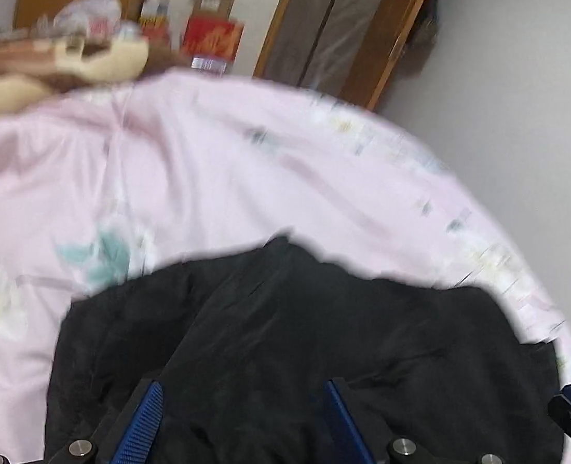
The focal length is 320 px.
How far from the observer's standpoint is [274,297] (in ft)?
0.668

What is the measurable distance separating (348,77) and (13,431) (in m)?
3.031

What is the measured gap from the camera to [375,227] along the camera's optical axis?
0.415 m

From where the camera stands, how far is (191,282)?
202 millimetres

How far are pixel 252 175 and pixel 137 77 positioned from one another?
0.506 metres

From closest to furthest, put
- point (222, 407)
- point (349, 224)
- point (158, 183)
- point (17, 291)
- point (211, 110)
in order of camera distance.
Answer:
point (222, 407) < point (17, 291) < point (158, 183) < point (349, 224) < point (211, 110)

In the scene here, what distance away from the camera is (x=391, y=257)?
37.6 centimetres

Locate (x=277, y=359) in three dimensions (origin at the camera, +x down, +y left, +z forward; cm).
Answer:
(7.5, 0.4, 17.7)

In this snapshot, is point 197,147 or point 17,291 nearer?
point 17,291

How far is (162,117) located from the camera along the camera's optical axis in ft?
1.400

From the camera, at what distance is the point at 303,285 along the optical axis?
21.7cm

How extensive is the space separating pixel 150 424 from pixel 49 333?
0.139 m

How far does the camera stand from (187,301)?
19.2 centimetres

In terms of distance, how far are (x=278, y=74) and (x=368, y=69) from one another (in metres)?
0.821

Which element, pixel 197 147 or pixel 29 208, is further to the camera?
pixel 197 147

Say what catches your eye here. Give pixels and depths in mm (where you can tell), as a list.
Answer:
- large black garment (289, 331): 191 mm
- white wall (533, 92)
- doorway (347, 14)
- pink flowered bedsheet (30, 206): 252 mm

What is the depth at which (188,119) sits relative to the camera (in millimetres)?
440

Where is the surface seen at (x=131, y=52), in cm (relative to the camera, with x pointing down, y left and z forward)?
(-44.9, 33.5, 60.6)
